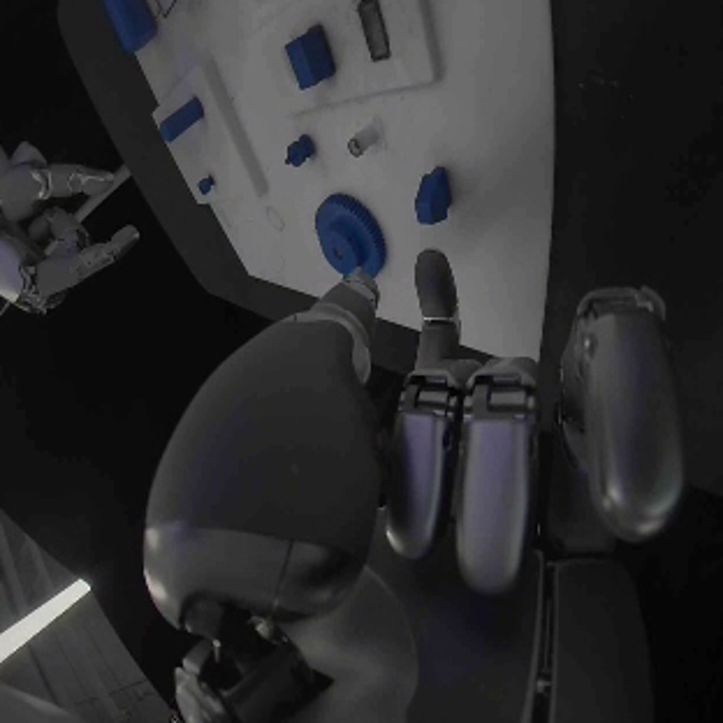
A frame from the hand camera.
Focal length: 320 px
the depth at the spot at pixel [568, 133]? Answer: 10.6 cm
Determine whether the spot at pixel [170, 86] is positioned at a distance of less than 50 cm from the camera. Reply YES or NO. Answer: YES
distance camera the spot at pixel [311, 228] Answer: 26.2 cm
